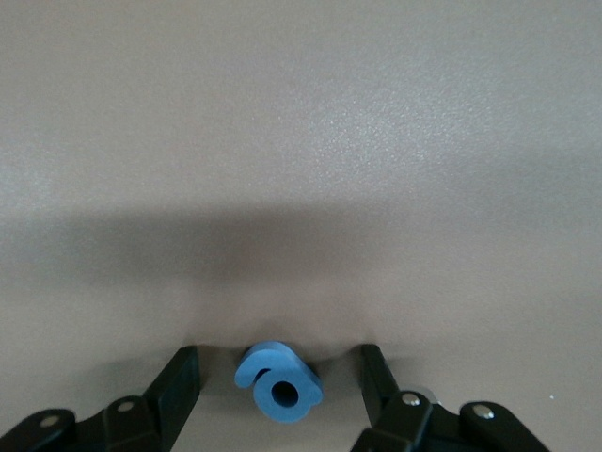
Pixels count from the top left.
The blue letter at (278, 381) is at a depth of 14 cm.
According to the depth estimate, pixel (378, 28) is 13 cm from the camera.
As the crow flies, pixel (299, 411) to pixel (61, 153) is 14 cm.
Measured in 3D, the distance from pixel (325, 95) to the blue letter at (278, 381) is 11 cm.
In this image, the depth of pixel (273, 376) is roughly 14 cm.
